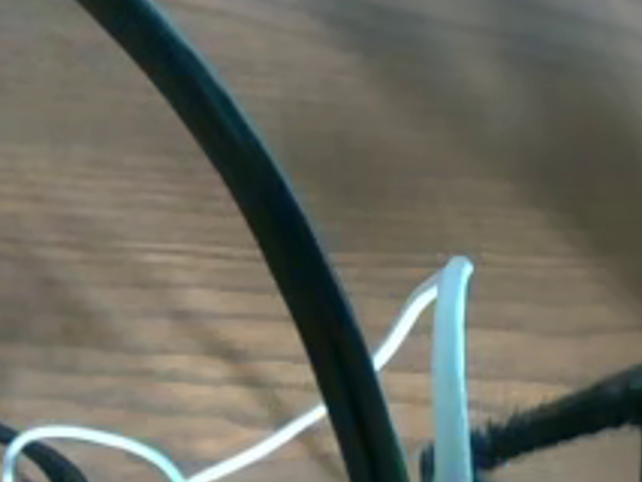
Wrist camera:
camera-nearest of point column 345, row 191 and point column 535, row 13 ... point column 345, row 191
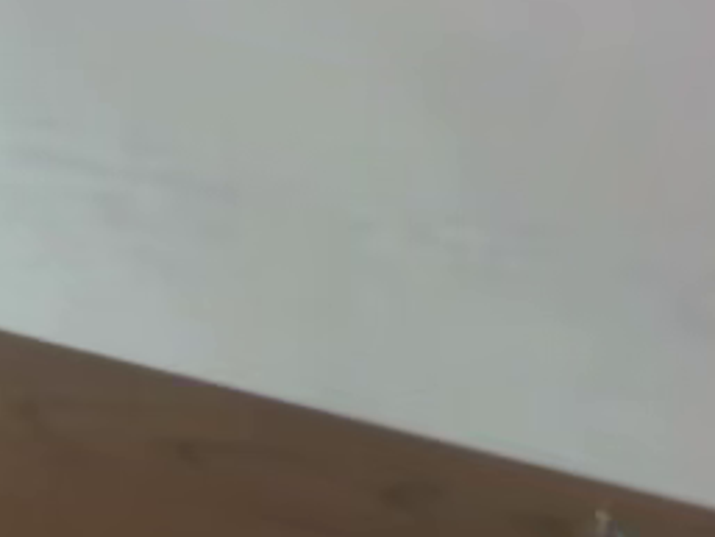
camera-nearest of point column 65, row 154 and point column 260, row 521 ... point column 260, row 521
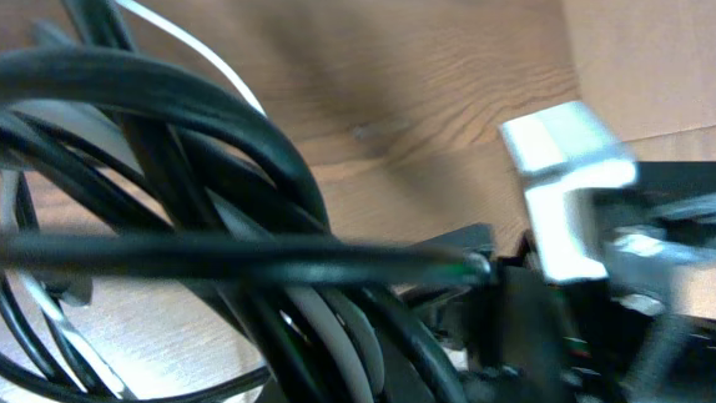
camera-nearest of point column 205, row 376 and point column 667, row 25 ... point column 205, row 376
